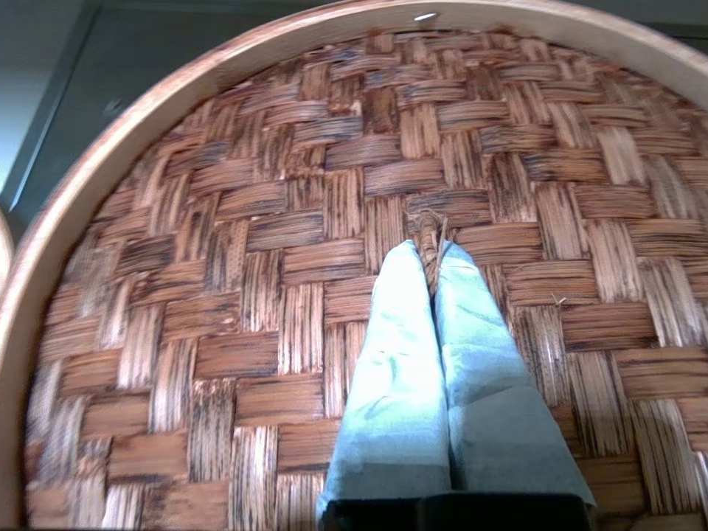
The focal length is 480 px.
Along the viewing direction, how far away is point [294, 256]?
174 mm

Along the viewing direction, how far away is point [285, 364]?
159 mm

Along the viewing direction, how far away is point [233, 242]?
179 mm

